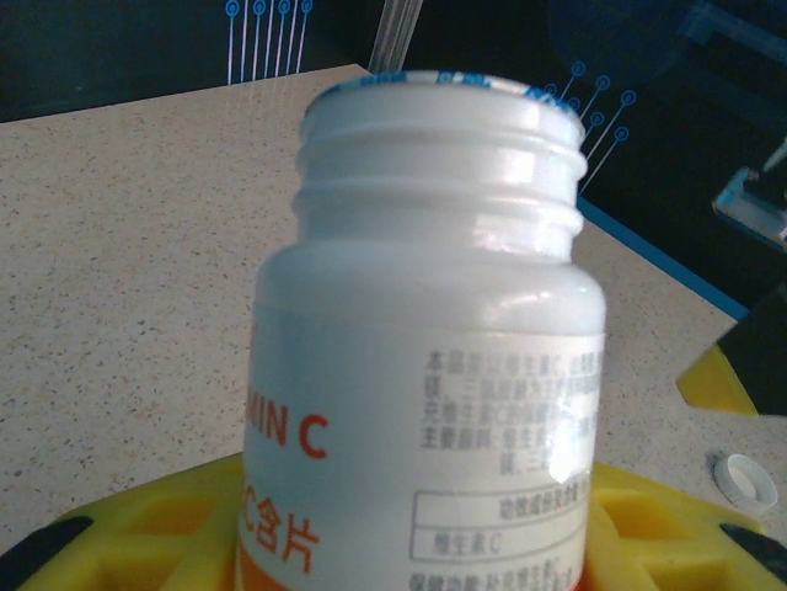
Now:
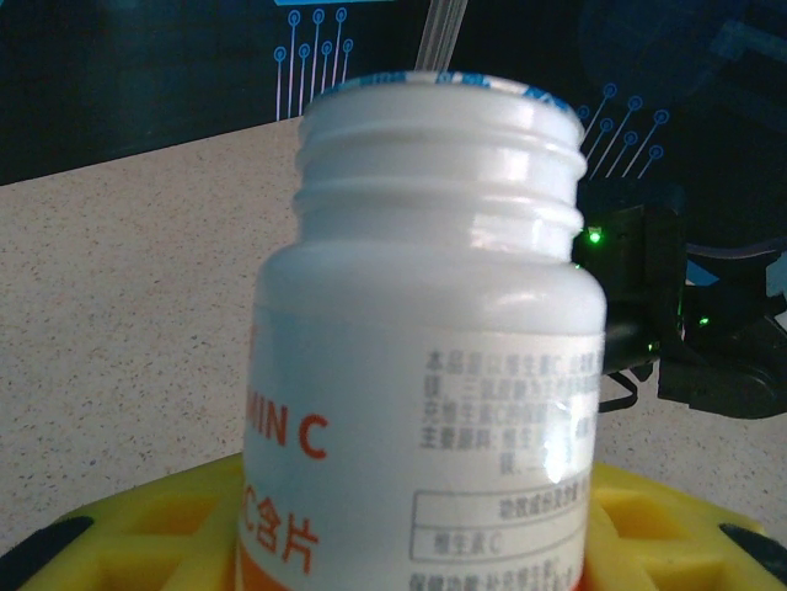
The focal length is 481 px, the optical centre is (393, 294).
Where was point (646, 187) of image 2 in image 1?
moved
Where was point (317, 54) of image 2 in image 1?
[274, 12]
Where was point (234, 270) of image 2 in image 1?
[185, 246]
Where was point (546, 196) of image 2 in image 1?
on the gripper
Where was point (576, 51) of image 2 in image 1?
[545, 25]
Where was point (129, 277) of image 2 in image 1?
[60, 253]
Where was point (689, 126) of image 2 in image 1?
[655, 108]
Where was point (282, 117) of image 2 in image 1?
[234, 80]
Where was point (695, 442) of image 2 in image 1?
[667, 423]
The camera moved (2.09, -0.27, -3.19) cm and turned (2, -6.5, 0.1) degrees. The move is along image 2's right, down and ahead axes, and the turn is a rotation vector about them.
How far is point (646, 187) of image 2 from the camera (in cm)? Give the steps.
Match in image 1: it moved, so can't triangulate
Depth ≈ 28.0 cm
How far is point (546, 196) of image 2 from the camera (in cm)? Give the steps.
Match in image 1: it moves with the camera, so can't triangulate
Depth ≈ 5.6 cm
